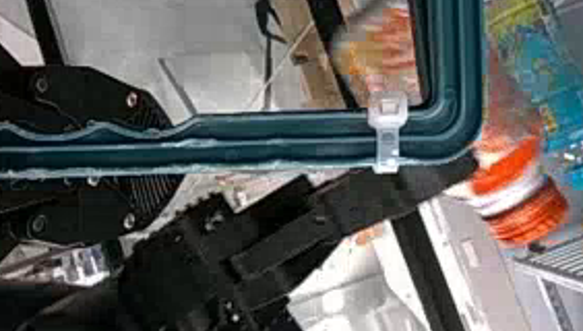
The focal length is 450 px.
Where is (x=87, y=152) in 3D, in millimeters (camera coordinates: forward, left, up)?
(96, 42, 3)

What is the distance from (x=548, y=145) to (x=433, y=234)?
0.206 meters

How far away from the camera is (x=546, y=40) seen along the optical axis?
1.307 feet

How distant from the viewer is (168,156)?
9.5 centimetres

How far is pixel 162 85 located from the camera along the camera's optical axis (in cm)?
76.1

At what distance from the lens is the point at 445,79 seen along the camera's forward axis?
97 millimetres

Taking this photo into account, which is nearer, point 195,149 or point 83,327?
point 195,149

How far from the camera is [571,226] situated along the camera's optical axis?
539 mm

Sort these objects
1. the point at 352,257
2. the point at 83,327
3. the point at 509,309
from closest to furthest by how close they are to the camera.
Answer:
the point at 83,327
the point at 509,309
the point at 352,257

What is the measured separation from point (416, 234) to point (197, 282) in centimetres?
32.1

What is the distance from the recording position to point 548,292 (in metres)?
0.532

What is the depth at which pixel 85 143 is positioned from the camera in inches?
3.76

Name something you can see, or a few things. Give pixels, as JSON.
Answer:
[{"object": "single white clip", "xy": [391, 131]}]

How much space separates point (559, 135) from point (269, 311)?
0.306 metres

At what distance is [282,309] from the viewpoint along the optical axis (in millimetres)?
319

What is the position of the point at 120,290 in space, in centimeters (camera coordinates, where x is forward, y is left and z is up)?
(35.1, 12.8, -9.5)

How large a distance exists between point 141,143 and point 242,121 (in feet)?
0.071

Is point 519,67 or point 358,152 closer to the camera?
point 358,152
